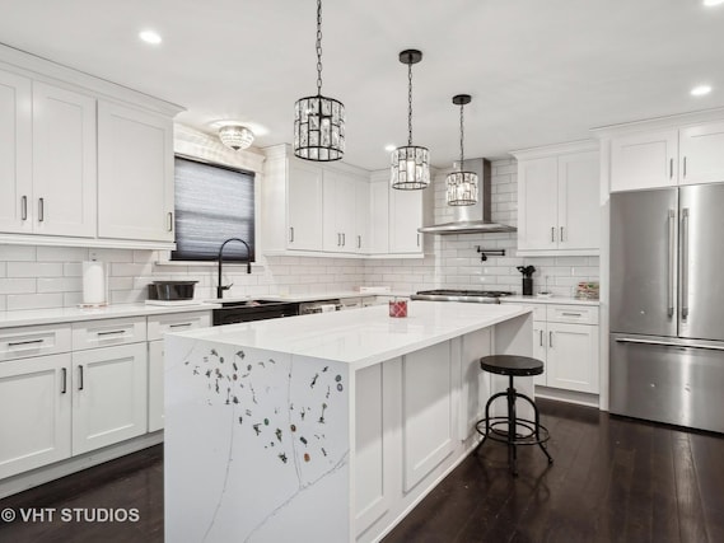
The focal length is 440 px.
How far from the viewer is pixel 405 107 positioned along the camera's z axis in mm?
3443

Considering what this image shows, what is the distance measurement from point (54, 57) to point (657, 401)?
16.1 feet

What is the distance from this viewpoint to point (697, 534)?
6.59 feet

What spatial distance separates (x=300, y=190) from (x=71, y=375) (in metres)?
2.79

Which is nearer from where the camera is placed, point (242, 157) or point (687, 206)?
point (687, 206)

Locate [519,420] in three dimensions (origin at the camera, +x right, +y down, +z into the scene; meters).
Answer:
(1.12, 1.06, 3.13)

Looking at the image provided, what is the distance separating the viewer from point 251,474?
5.26ft

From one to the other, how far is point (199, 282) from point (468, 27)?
3012 mm

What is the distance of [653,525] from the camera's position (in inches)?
82.0

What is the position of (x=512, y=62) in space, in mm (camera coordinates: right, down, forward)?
(918, -1274, 2691)

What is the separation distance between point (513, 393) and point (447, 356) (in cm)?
59

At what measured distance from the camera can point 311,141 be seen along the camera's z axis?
6.12 ft

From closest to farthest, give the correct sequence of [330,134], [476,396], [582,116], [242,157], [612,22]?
[330,134] < [612,22] < [476,396] < [582,116] < [242,157]

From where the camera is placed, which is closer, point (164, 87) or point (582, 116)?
point (164, 87)

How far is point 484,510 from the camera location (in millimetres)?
2224

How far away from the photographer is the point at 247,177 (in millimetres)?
4552

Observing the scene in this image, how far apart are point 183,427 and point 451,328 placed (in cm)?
121

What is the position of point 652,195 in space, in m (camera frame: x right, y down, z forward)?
(2.38, -0.63, 3.61)

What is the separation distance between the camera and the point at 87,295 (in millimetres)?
2979

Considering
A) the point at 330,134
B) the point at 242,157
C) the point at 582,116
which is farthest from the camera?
the point at 242,157

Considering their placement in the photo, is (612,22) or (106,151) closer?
(612,22)

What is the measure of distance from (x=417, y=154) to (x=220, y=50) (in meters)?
1.30

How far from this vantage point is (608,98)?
3.23 meters
